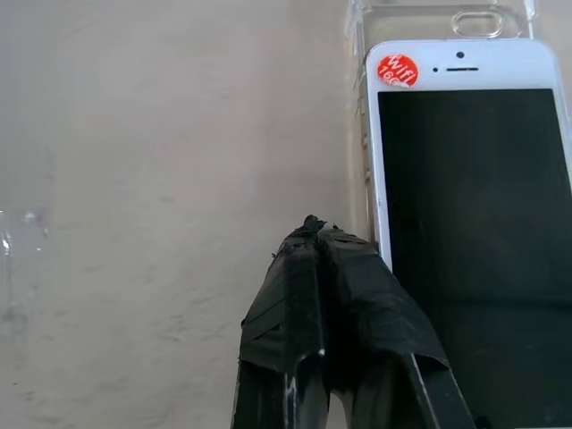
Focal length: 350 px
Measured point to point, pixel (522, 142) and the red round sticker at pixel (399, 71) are 4 cm apart.
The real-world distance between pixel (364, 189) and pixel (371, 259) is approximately 4 cm.
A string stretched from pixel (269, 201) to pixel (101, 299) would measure 6 cm.
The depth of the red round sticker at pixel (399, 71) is 10 cm.
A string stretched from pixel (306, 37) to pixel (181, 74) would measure 4 cm.
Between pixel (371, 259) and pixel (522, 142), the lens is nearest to pixel (371, 259).
